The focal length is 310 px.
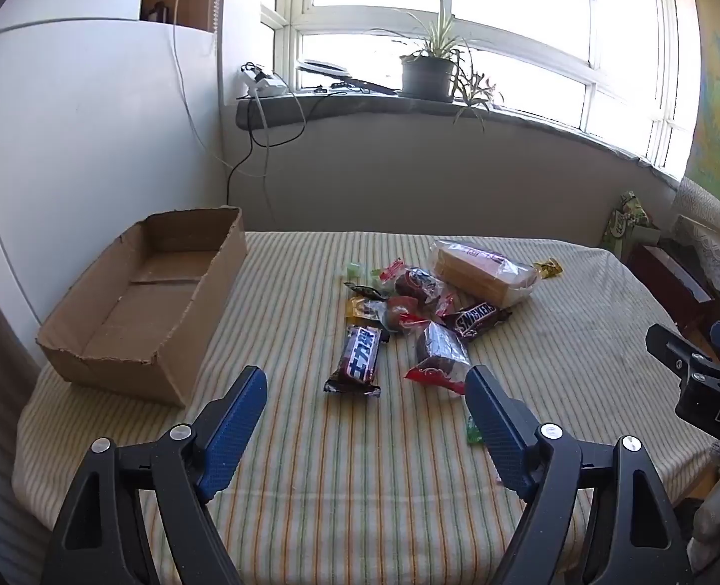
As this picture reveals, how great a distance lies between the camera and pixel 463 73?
0.503m

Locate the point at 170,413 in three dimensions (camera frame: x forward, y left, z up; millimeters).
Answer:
(200, 153, -98)

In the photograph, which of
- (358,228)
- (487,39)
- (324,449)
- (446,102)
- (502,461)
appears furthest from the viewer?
(487,39)

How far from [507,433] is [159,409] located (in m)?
0.250

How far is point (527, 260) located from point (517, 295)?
14.2 cm

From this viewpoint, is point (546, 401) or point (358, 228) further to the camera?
point (358, 228)

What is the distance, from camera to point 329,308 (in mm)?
315

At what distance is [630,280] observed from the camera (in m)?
0.358

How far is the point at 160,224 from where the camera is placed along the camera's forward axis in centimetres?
36.7

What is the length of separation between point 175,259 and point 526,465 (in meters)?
0.443

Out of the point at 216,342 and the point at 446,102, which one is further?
the point at 446,102

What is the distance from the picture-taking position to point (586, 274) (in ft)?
1.238

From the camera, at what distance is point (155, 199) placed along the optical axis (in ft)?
1.441

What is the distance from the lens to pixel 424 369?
0.217 meters

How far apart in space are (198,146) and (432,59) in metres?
0.575

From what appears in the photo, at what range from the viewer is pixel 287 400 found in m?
0.223

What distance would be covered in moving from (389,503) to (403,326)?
0.148m

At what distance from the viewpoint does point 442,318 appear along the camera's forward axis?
0.290 meters

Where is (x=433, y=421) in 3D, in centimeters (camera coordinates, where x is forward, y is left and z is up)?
(21.2, -5.5, -9.7)

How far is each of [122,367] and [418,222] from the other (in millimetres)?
732

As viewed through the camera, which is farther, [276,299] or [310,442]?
[276,299]

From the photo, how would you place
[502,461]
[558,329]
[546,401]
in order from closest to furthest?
1. [502,461]
2. [546,401]
3. [558,329]

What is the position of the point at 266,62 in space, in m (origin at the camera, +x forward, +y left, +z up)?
(0.985, 0.400, 0.966)
